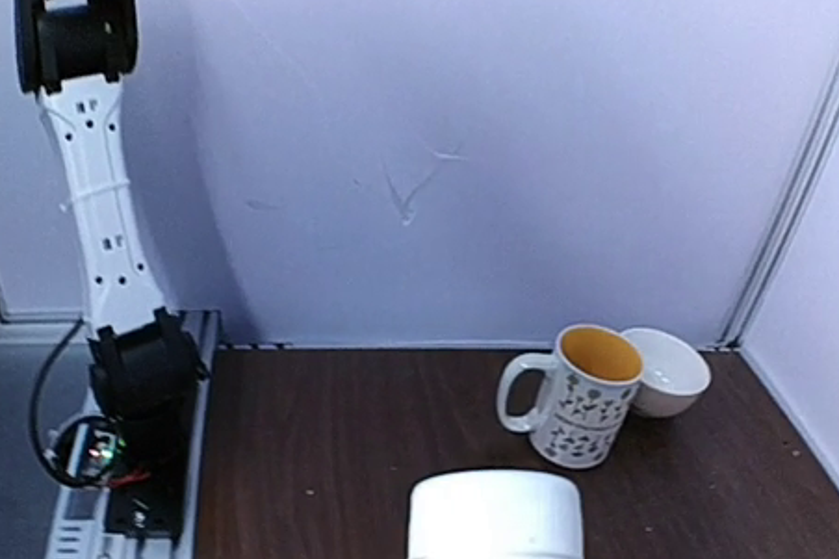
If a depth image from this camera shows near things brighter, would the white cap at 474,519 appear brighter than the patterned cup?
Yes.
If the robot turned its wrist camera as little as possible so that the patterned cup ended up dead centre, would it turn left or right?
Right.
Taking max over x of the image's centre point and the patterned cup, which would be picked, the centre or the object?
The object.
